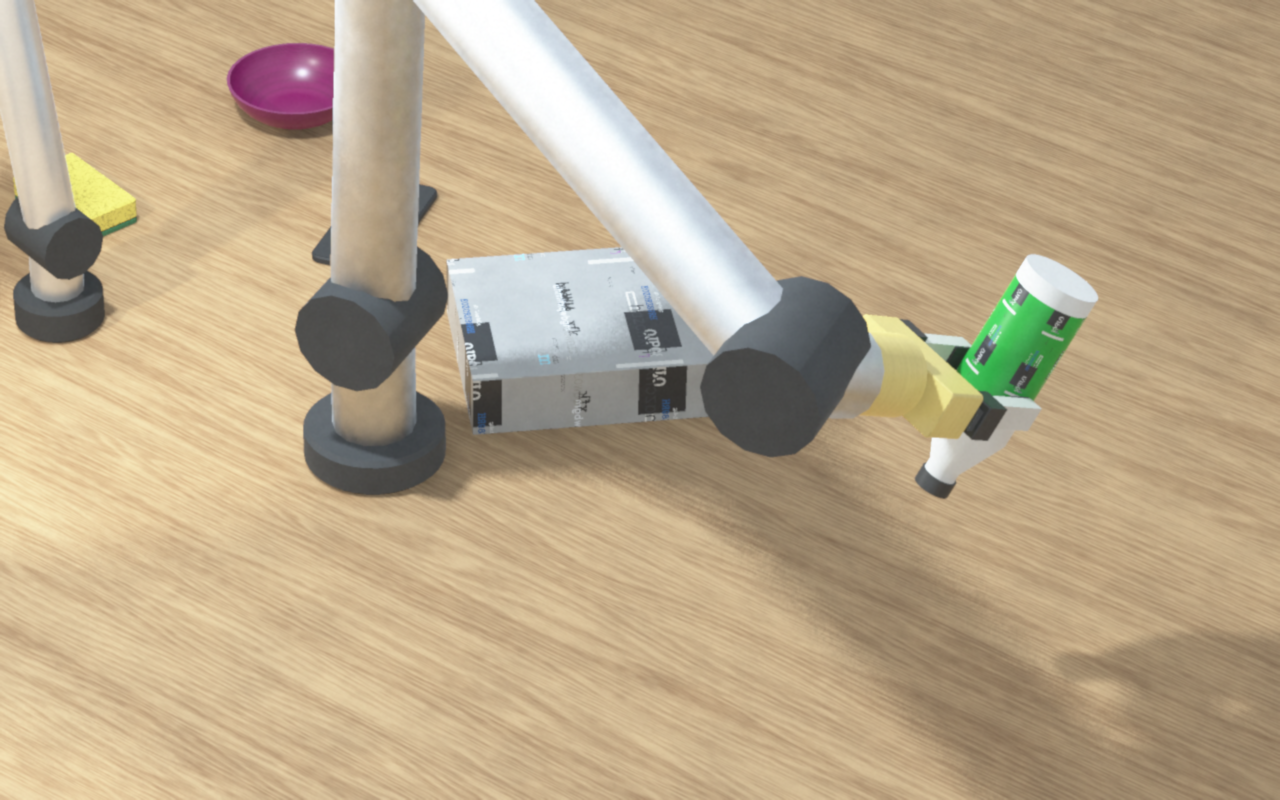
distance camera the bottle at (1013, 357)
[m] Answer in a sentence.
The bottle at (1013, 357) is at a depth of 2.92 m.
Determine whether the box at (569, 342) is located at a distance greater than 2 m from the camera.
yes
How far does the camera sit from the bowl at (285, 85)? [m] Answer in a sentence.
The estimated depth of the bowl at (285, 85) from the camera is 3.75 m.
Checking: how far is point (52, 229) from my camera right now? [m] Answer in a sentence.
By my estimate, point (52, 229) is 3.34 m from the camera.
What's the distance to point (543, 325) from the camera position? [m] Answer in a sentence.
Looking through the camera, point (543, 325) is about 3.34 m away.
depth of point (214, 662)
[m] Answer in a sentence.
The z-distance from the camera to point (214, 662) is 3.06 m.
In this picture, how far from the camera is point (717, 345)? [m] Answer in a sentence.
Measured from the camera, point (717, 345) is 2.76 m away.
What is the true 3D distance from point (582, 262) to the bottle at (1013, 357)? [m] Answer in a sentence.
distance from point (582, 262) to the bottle at (1013, 357) is roughly 0.60 m
